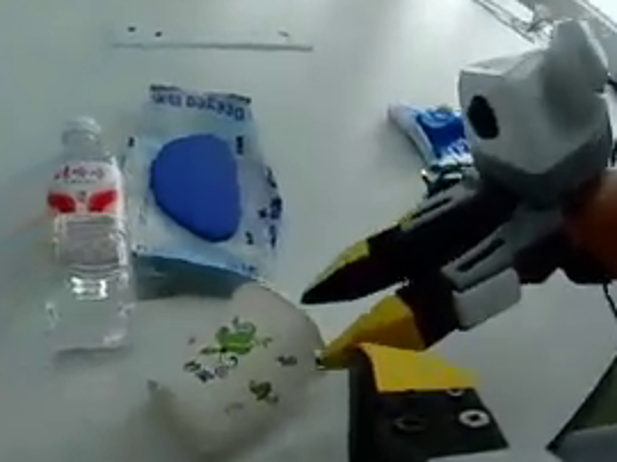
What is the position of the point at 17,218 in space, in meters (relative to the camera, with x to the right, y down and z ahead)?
(-0.203, -0.003, 0.294)

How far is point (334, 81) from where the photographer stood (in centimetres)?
60.8

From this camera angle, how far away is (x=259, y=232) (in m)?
0.371

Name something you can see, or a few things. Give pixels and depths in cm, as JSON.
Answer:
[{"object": "wipes pack", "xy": [204, 200], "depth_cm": 36.6}, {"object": "cup", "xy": [234, 367], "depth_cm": 23.4}]

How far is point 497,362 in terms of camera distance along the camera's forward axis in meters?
0.389

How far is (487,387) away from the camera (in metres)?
0.366

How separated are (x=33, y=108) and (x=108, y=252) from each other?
212 millimetres

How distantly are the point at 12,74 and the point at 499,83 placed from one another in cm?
42.8

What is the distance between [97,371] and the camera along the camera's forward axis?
25.6 cm

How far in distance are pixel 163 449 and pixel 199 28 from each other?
519mm

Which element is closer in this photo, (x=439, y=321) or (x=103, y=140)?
(x=439, y=321)

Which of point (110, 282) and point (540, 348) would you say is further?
point (540, 348)

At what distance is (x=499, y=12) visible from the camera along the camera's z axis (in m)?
1.441

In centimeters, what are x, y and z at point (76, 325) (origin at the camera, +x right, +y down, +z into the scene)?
(-12.9, 5.9, 25.1)

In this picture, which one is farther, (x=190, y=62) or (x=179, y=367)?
(x=190, y=62)

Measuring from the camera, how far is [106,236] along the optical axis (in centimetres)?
26.0

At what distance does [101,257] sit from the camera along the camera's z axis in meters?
0.252

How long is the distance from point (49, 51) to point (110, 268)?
32.3 centimetres
